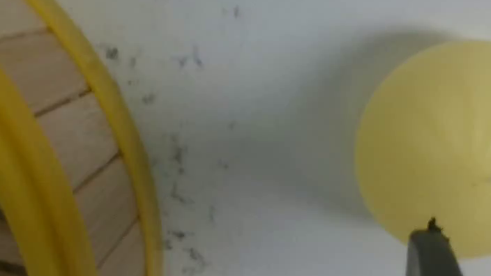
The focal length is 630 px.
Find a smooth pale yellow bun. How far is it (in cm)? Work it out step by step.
Location: (469, 133)
Opposite edges: (469, 41), (469, 256)
Span in the image = 256 − 41 = 215 px
Physical span ≈ 5.4 cm
Distance = focal length × physical span ÷ span in the image = 630 × 5.4 ÷ 215 = 15.8 cm
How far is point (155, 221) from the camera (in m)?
0.191
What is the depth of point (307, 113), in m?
0.186
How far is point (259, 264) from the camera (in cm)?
19.6
